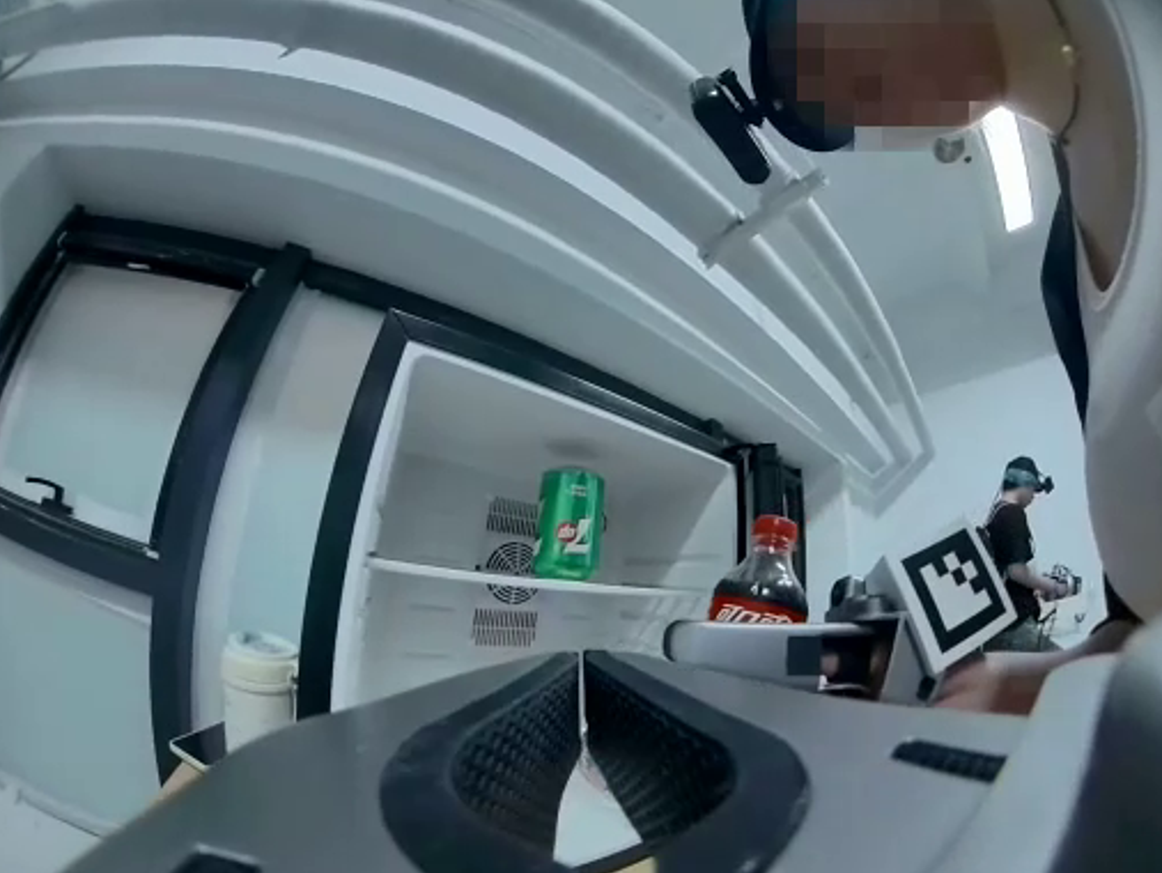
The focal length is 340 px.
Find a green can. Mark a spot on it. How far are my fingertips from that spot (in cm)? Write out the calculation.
Where the fingertips would meet: at (595, 630), depth ≈ 11.0 cm
Green can: at (570, 515), depth ≈ 32.2 cm
Ahead = object depth − fingertip depth = 32.2 − 11.0 = 21.2 cm
Right of the fingertips ≈ -0.9 cm
Down from the fingertips ≈ -1.2 cm
Straight-line distance = √(ahead² + right² + down²) = √(21.2² + (-0.9)² + (-1.2)²) = 21.3 cm
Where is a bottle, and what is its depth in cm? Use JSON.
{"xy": [763, 589], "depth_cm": 17.9}
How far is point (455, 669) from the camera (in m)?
0.385
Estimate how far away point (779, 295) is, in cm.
100.3
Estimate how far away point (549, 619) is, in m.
0.461
